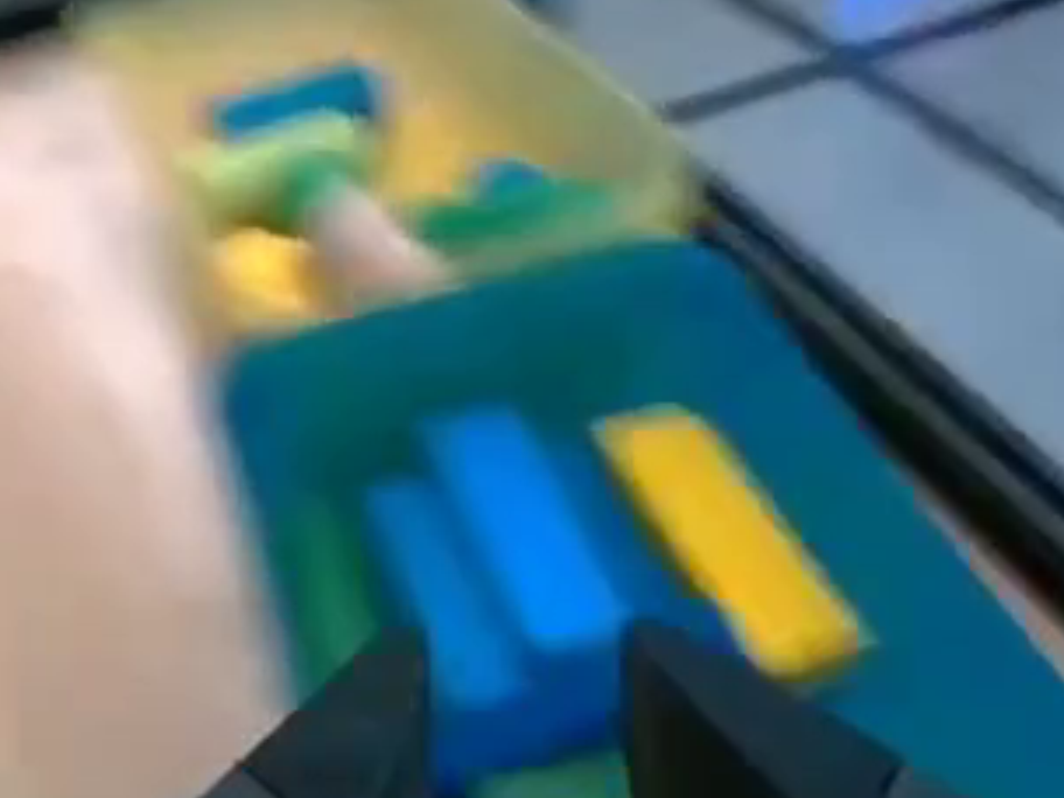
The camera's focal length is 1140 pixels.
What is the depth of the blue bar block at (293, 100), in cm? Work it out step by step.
Physical size ≈ 6.1 cm
Edge pixels: (210, 109), (380, 92)
Apparent size = √((380 - 210)² + (109 - 92)²) = 171 px
Distance from the camera = focal length · physical size / apparent size = 1140 · 6.1 / 171 = 40.7 cm
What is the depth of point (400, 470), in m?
0.292
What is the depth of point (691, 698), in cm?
8.6
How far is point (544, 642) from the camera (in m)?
0.246
